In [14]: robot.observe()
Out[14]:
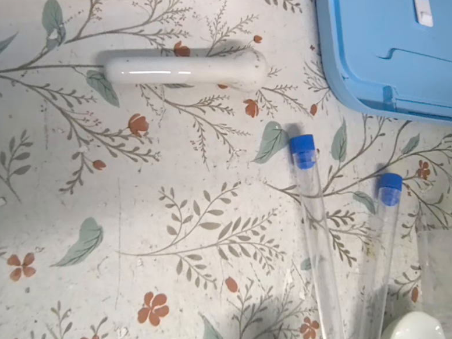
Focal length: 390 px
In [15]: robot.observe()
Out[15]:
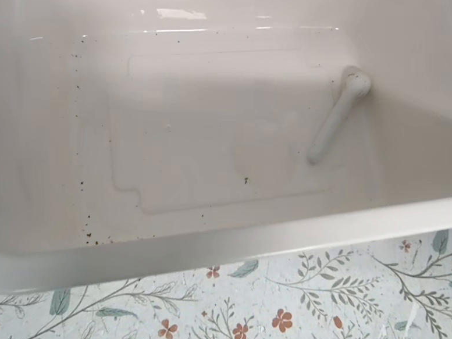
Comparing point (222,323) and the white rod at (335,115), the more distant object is the white rod at (335,115).
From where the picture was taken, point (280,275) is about 33.4cm away.
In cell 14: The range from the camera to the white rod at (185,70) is 22.3cm.
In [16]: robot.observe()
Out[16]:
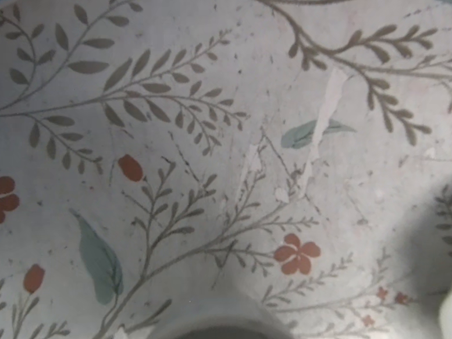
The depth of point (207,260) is 13.4cm.
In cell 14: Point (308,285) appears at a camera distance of 25.9cm.
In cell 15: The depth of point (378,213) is 17.2cm.
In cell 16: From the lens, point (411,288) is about 13.4cm away.
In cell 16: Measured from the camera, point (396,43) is 13.0cm away.
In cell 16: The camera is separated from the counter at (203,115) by 13.1cm.
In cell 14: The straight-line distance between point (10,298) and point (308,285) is 17.3cm.
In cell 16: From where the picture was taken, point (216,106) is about 13.1cm away.
